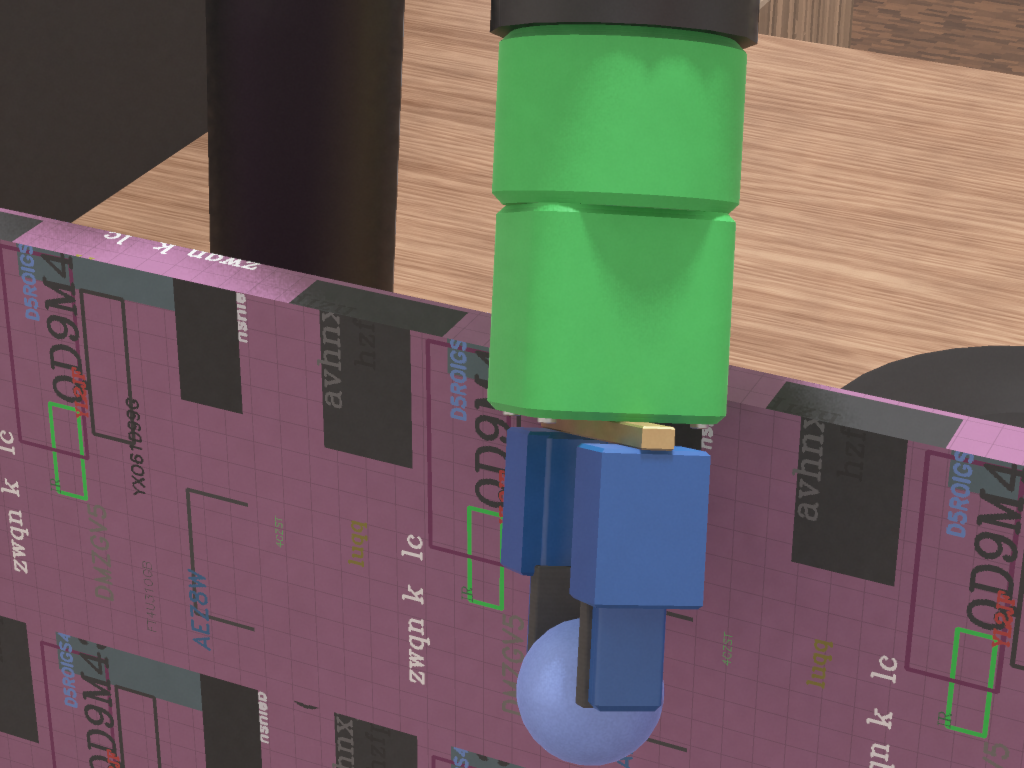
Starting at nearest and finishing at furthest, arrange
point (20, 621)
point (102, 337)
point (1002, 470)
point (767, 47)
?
1. point (1002, 470)
2. point (102, 337)
3. point (20, 621)
4. point (767, 47)

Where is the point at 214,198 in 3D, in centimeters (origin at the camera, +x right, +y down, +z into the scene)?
(-11.1, -6.9, 91.2)

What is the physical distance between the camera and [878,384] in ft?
4.457

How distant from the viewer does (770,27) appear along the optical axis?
3088 millimetres

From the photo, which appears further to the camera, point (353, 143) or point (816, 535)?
point (353, 143)

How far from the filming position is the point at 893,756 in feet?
2.344

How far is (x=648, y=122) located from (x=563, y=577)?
0.134 m

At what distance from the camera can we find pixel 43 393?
797 mm

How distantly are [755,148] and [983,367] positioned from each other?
361mm

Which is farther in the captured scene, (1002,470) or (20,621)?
(20,621)

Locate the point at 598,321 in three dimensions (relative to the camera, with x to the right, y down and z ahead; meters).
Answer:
(0.022, -0.016, 0.630)

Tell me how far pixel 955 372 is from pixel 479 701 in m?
0.664

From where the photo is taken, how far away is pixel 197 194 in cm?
162.0

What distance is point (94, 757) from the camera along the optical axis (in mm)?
864

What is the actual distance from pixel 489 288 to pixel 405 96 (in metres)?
0.320

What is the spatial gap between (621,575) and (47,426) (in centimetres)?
26.1

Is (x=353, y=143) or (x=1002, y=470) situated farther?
(x=353, y=143)

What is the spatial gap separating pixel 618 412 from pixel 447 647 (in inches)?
6.45

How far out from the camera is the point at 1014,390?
1368 millimetres

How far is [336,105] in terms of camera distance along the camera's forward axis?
86.3cm

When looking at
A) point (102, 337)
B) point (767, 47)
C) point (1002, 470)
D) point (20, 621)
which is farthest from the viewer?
point (767, 47)

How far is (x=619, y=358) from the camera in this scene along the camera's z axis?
63.2cm

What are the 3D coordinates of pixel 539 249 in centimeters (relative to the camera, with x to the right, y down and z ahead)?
(0.7, -3.5, 63.1)
